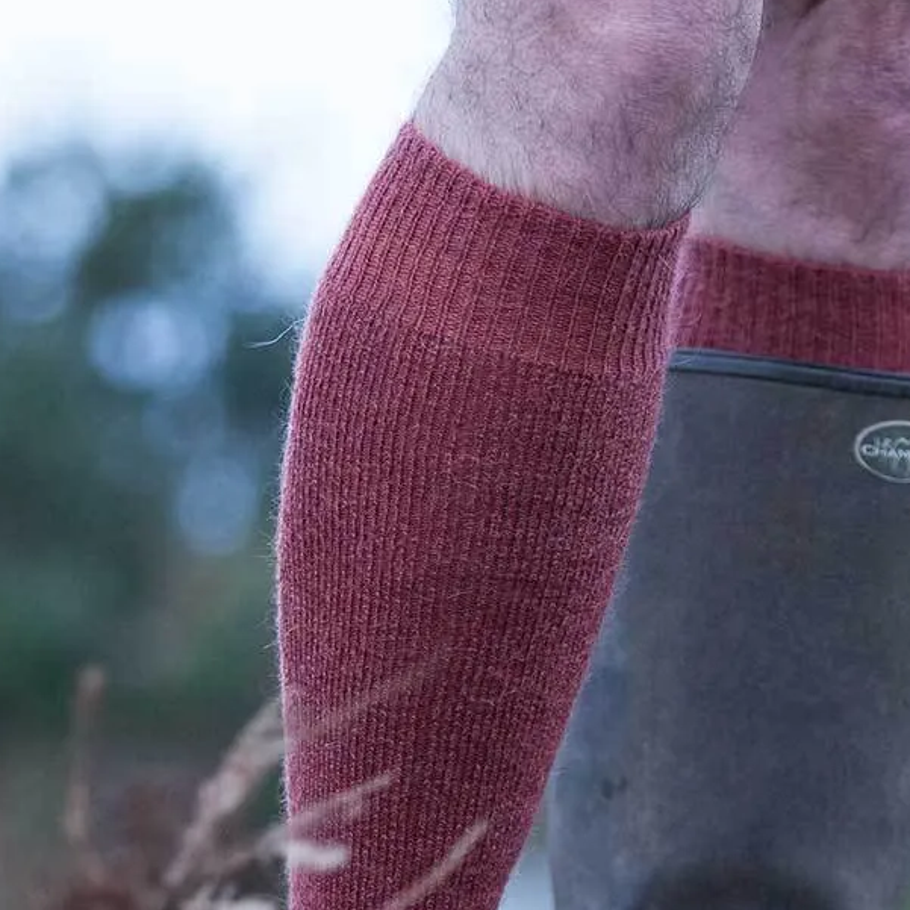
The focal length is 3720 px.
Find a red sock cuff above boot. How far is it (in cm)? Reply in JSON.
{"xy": [816, 311], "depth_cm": 138.9}
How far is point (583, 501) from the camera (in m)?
1.185
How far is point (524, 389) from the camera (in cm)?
117.3
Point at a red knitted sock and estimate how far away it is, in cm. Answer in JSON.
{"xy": [445, 795], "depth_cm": 120.0}
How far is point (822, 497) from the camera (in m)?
1.371
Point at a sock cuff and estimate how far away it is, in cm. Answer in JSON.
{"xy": [504, 267], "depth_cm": 117.3}
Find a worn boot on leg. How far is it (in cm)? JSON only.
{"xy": [766, 818], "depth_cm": 138.0}
